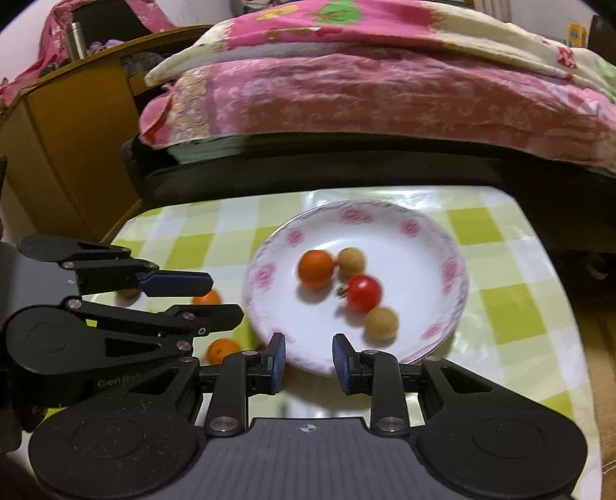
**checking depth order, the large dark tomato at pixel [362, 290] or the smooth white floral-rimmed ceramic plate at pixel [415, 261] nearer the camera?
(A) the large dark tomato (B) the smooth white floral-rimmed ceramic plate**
(A) the large dark tomato

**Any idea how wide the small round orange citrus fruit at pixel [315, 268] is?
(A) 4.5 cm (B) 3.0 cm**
(B) 3.0 cm

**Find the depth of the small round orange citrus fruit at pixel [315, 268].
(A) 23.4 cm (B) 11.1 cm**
(A) 23.4 cm

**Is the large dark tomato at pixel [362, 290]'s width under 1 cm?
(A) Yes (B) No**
(B) No

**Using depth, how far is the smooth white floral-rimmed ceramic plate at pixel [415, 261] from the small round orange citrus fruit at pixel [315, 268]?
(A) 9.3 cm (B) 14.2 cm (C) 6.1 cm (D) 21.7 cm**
(A) 9.3 cm

